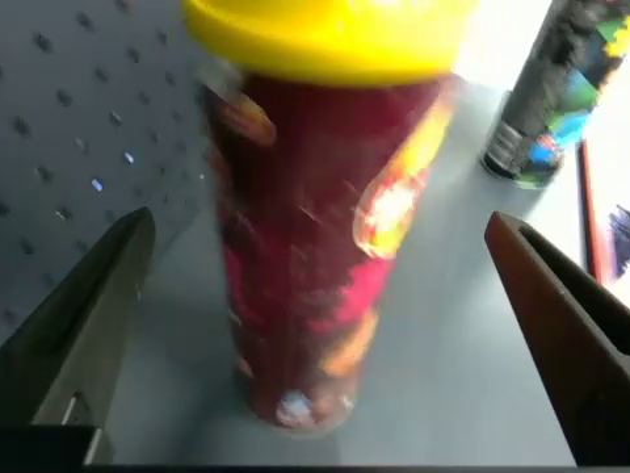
Comparing the spot at (567, 111) and the spot at (175, 25), the smaller distance from the camera belongs to the spot at (175, 25).
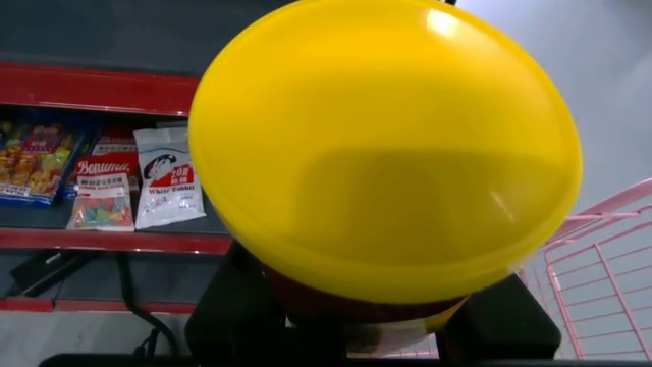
Comparing the spot at (153, 76) and the spot at (68, 193), the smaller distance from the camera belongs to the spot at (153, 76).
